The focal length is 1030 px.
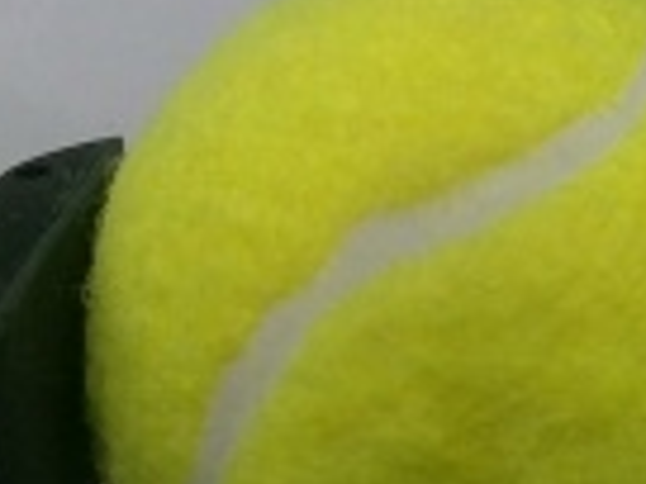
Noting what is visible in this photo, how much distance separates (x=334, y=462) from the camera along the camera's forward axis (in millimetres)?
69

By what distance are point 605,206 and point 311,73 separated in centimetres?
2.3

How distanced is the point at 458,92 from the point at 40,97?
0.15 m

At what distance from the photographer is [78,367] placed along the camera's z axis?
0.297 feet

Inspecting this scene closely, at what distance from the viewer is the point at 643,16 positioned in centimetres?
7.3

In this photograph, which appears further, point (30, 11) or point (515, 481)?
point (30, 11)

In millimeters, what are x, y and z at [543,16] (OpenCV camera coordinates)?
(16, -16, 72)

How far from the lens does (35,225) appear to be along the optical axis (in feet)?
0.30

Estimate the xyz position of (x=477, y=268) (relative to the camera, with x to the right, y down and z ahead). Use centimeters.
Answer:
(1.0, 0.2, 6.6)

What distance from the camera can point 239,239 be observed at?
0.07m

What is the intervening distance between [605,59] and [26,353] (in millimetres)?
49

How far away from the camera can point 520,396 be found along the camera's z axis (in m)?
0.07

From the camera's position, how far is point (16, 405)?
80mm

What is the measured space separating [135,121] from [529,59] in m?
0.14

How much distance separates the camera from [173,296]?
0.08 m

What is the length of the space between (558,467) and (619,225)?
0.64 inches

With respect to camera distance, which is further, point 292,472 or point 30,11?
point 30,11

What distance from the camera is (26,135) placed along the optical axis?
0.20m

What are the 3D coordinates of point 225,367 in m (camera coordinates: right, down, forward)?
(-0.007, 0.009, 0.073)

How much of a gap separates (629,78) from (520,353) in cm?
2.0
